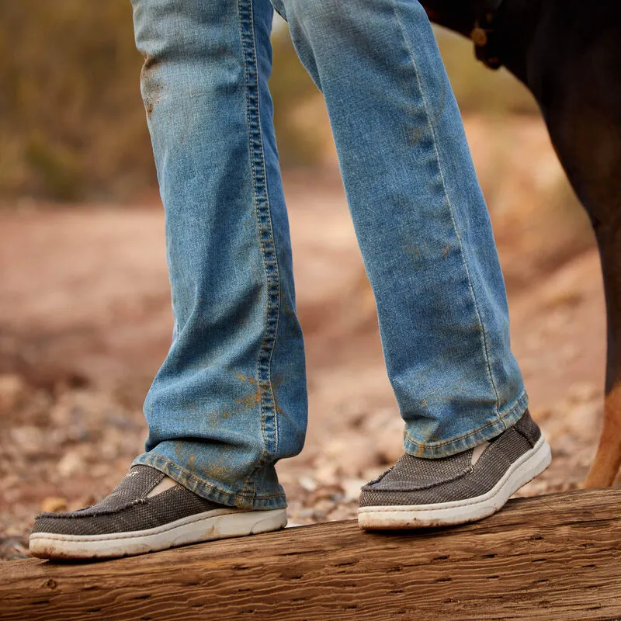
Let me know the depth of the jeans hem located at (210, 487).
(a) 0.69 m
(b) 1.34 m
Answer:
(b)
What distance separates the white rubber sole located at (158, 534) from the camera?
(a) 0.73 m
(b) 1.32 m
(c) 0.41 m
(d) 2.37 m
Answer:
(b)
What's the distance to the brown woven shoe located at (456, 482) from the camera position?
(a) 1.27 m
(b) 0.59 m
Answer:
(a)
